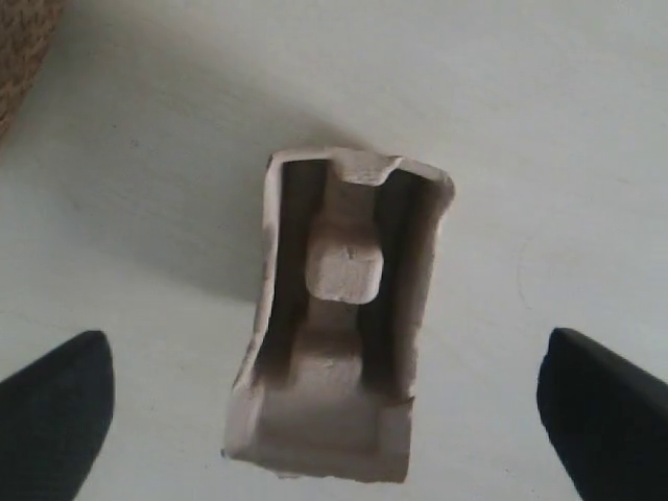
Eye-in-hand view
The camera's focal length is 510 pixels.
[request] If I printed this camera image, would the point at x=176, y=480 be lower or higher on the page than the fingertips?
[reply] lower
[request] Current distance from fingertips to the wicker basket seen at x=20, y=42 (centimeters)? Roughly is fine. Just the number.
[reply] 14
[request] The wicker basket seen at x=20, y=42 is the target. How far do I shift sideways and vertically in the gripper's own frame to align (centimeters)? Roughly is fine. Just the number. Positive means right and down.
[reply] -10, -7
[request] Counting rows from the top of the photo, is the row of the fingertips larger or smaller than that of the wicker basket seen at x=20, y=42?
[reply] larger
